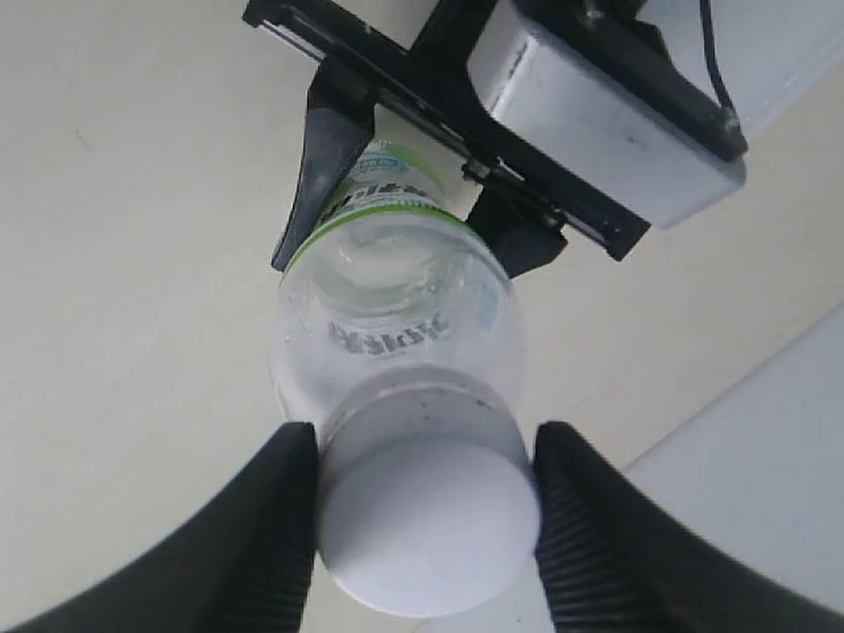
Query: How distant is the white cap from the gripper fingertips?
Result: 22 mm
